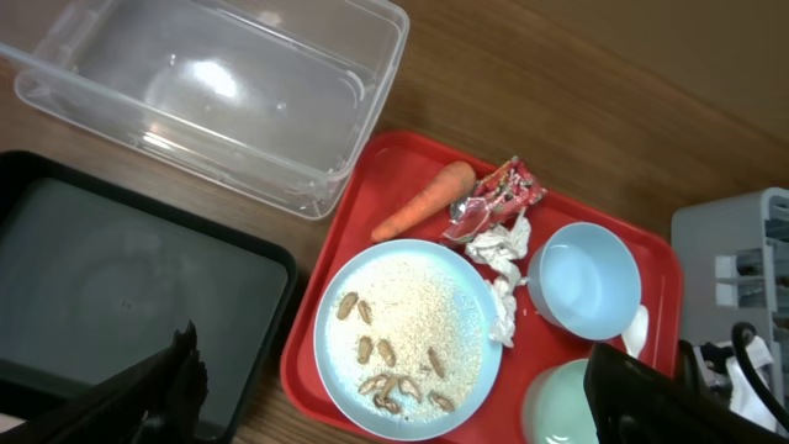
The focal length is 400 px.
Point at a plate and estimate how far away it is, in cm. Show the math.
Pixel: (385, 424)
Endpoints: (314, 339), (488, 339)
Size in pixels = 488 - 314 = 174 px
Physical size ~ 17.3 cm
Distance from the camera = focal length * physical size / size in pixels = 400 * 17.3 / 174 = 39.8 cm
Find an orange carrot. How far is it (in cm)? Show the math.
Pixel: (453, 183)
Endpoints: (375, 228), (473, 170)
Size in pixels = sqrt((473 - 375)**2 + (228 - 170)**2) = 114 px
Physical size ~ 11.9 cm
Distance from the camera = focal length * physical size / size in pixels = 400 * 11.9 / 114 = 41.8 cm
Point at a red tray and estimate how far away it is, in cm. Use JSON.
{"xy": [401, 160], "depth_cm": 44.5}
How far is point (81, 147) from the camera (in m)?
0.378
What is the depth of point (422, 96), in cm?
47.4
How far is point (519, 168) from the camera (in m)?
0.452
